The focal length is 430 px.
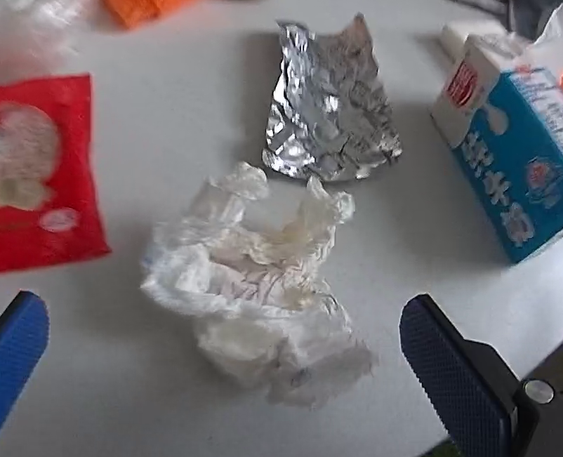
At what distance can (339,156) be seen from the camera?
0.22 m

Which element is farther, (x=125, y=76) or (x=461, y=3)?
(x=461, y=3)

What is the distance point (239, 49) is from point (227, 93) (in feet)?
0.13

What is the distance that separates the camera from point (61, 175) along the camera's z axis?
0.18 meters

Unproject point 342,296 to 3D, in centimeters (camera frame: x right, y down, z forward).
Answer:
(2.7, 3.0, 18.6)

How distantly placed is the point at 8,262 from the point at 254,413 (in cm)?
12.2

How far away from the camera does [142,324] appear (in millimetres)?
165

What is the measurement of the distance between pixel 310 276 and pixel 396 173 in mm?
79

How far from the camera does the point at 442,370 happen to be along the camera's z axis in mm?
95

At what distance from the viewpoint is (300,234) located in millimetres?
182

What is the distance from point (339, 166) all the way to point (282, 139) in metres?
0.03

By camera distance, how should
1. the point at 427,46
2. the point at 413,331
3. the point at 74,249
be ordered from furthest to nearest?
the point at 427,46 → the point at 74,249 → the point at 413,331

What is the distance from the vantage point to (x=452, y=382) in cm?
8.9

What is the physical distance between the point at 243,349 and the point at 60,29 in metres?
0.18

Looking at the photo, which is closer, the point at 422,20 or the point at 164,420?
the point at 164,420

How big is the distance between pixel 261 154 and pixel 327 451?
0.462 feet

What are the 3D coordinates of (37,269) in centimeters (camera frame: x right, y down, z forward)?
(-10.4, 2.0, 16.5)

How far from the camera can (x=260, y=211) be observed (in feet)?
0.65

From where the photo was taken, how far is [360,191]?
0.698 feet

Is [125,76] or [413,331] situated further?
[125,76]

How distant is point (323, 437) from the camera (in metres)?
0.16

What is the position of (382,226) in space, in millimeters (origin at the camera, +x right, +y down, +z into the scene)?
(49, 0, 206)

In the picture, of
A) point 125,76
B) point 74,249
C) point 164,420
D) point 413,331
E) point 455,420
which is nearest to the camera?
point 455,420
